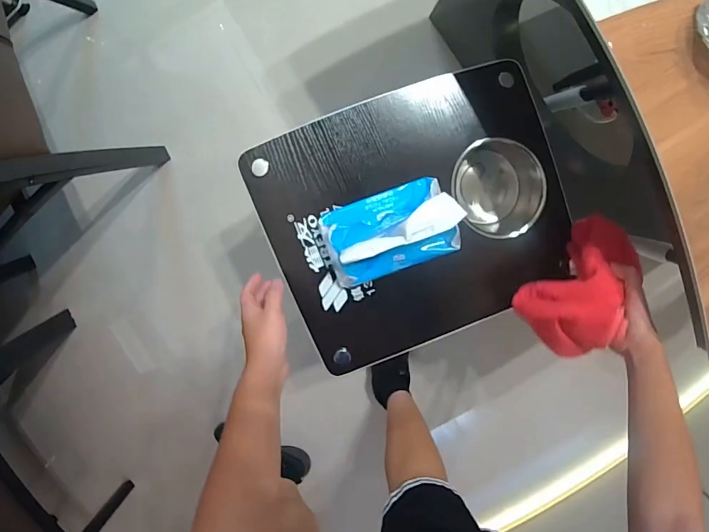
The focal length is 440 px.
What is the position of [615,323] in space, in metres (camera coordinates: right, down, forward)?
(0.296, 0.061, 0.430)

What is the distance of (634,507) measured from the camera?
0.318 metres

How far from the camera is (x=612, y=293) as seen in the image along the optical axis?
45.2cm

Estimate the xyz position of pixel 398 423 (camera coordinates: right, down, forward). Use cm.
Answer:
(9.2, 33.7, 88.7)

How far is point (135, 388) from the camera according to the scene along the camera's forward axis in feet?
3.802

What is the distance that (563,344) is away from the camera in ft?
1.590

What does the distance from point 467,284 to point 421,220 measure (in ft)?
0.485

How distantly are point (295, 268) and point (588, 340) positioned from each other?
374 millimetres

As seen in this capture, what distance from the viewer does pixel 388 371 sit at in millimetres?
1031

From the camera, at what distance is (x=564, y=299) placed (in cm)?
47.1

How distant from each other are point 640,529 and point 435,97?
54.8 cm

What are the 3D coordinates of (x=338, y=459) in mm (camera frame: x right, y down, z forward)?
(-51, 560, 1182)

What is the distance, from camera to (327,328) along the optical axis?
0.583m

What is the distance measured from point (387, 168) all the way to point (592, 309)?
30.3 cm

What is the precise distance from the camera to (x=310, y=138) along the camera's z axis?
0.533 meters

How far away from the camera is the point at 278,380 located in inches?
17.80

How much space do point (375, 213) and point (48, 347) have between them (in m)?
1.204
